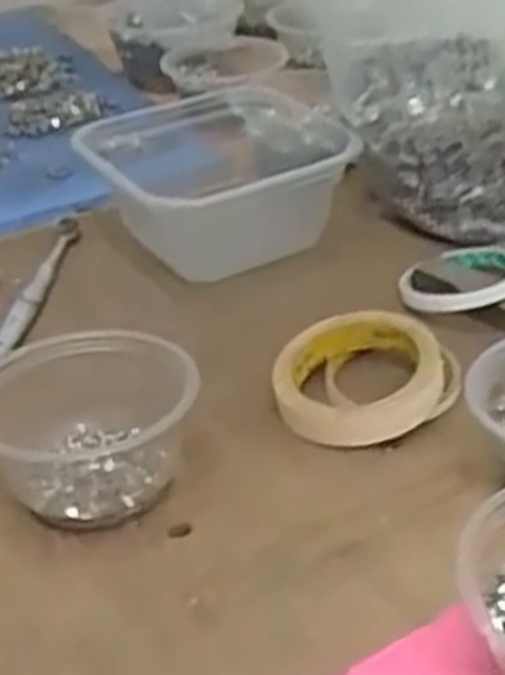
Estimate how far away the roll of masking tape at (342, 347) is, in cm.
63.6
